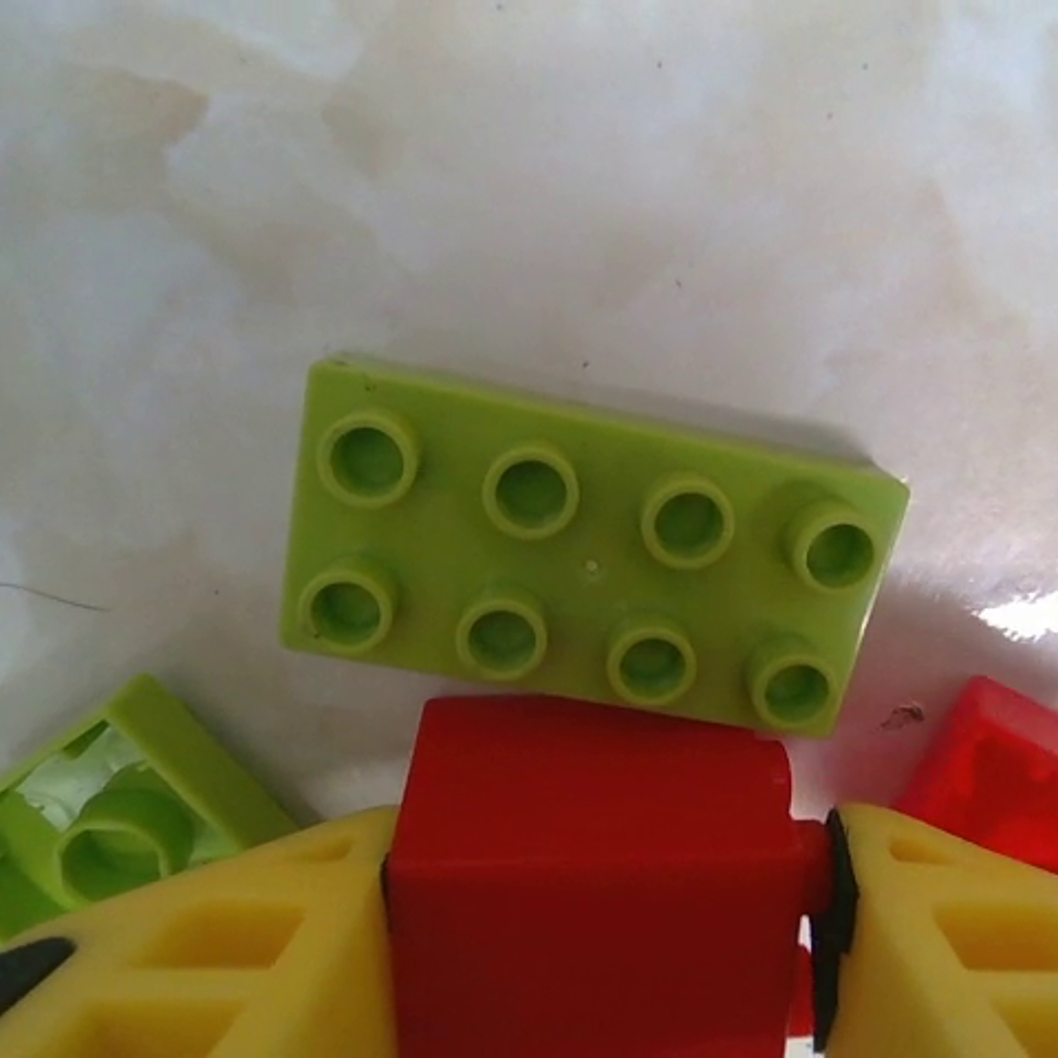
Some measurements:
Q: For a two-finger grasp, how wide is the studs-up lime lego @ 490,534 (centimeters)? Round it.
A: Maybe 3 cm.
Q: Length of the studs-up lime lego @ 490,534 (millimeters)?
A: About 61 mm.
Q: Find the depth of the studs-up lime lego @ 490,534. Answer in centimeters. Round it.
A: The depth is 9 cm.
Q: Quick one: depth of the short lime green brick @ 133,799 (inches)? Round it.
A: 4 in, roughly.
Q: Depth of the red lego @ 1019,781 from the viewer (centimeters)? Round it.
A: I'd estimate 10 cm.
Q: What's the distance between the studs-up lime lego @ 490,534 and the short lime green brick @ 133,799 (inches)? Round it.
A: Somewhere around 2 in.
